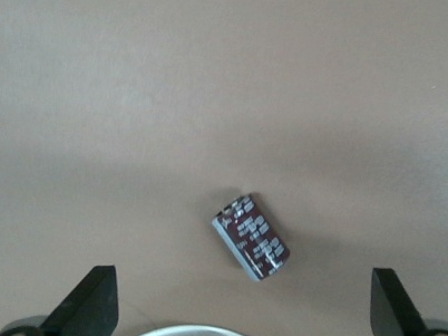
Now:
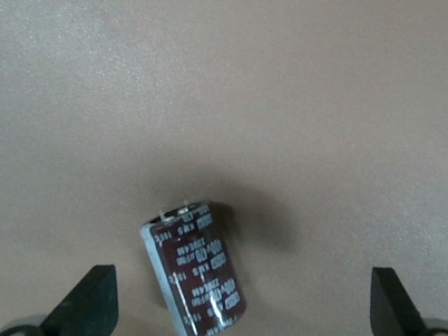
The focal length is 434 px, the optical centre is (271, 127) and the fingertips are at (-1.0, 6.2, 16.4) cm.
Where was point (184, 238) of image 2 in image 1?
[239, 219]
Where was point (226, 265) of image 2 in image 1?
[270, 229]
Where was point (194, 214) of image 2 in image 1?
[241, 204]
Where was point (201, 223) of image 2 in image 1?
[247, 208]
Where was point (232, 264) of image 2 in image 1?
[273, 227]
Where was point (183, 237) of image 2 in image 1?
[238, 219]
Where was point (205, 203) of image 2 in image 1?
[247, 195]
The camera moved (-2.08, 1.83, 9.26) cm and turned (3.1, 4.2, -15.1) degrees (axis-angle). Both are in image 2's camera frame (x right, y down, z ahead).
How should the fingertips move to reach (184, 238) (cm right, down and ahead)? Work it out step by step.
In image 1: (239, 219)
Lens distortion: small
With the camera's turn undone = (239, 219) rotated by (-3.1, -4.2, 15.1) degrees = (180, 229)
Shift in y = 229 - 238 = -9 px, too small to triangulate
Depth by eye: about 16.1 cm
Right of the camera = (x - centre x) * depth / focal length = (184 - 271) * 16.1 / 434 = -3.2 cm
Down from the camera = (y - centre y) * depth / focal length = (238 - 127) * 16.1 / 434 = 4.1 cm
Offset = (right, down, depth) - fingertips = (-3.2, 4.1, 16.1) - (-1.0, 6.2, 16.4) = (-2.2, -2.1, -0.3) cm
Would closing now pinch that exact spot? no
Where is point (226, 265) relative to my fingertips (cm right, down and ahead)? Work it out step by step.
In image 1: (270, 229)
Lens distortion: small
With the camera's turn undone = (270, 229) rotated by (-3.1, -4.2, 15.1) degrees = (208, 246)
Shift in y = 246 - 265 = -19 px
Pixels from centre = 246 - 127 = 119 px
Depth = (focal length * move down - pixels from centre * move ahead) / shift = (434 * 1.83 - 119 * 9.26) / (-19) = (794.22 - 1101.94) / (-19) = -307.72 / (-19) = 16.2 cm
Right of the camera = (x - centre x) * depth / focal length = (226 - 271) * 16.2 / 434 = -1.7 cm
Down from the camera = (y - centre y) * depth / focal length = (265 - 127) * 16.2 / 434 = 5.2 cm
Offset = (right, down, depth) - fingertips = (-1.7, 5.2, 16.2) - (-1.0, 6.2, 16.4) = (-0.7, -1.0, -0.2) cm
Would closing now pinch that exact spot? maybe
